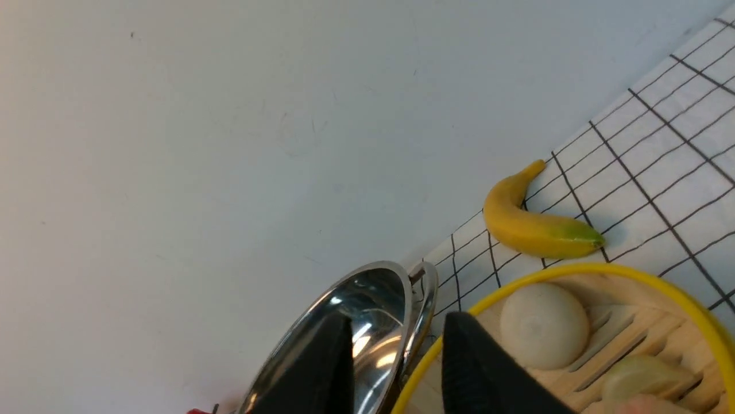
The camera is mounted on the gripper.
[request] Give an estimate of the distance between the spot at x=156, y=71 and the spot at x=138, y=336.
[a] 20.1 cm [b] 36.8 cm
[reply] b
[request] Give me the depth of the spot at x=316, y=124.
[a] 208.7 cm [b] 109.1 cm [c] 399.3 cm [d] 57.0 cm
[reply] d
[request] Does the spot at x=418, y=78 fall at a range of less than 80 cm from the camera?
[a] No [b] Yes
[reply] b
